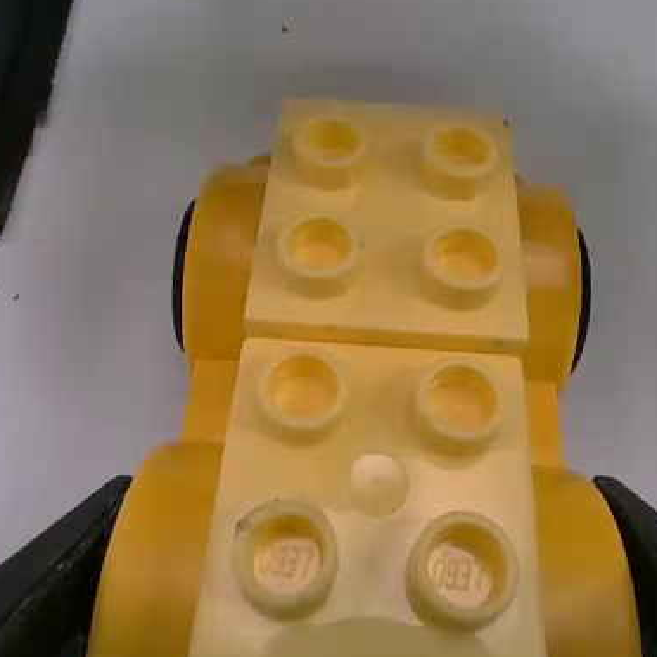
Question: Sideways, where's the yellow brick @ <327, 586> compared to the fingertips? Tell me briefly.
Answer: Roughly 0.3 cm to the left for the yellow brick @ <327, 586>.

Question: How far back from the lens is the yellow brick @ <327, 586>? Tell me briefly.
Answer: Maybe 5.9 cm.

